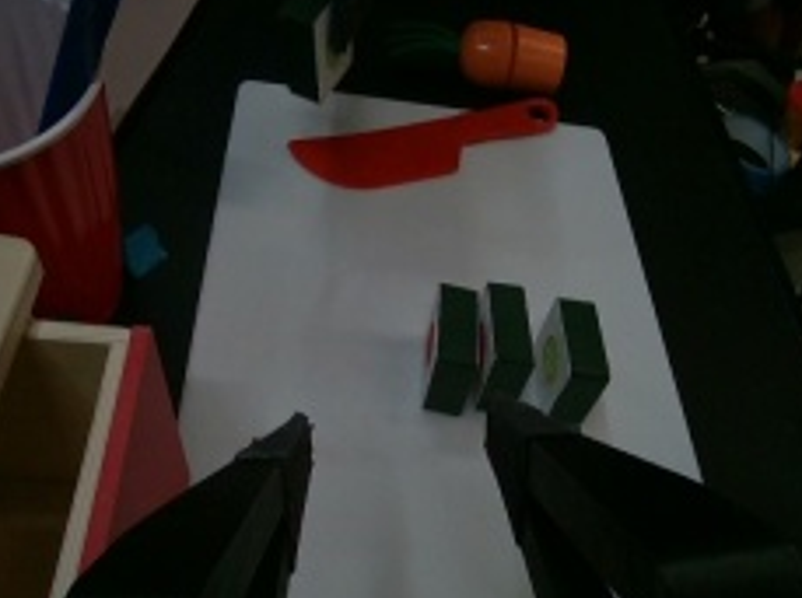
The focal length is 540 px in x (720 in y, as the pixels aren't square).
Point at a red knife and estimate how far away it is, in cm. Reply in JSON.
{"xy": [418, 141], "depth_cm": 36.3}
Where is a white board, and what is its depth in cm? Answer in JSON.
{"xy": [330, 292], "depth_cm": 30.1}
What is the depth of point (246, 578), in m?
0.096
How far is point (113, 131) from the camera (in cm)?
33.2
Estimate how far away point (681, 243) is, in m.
0.360
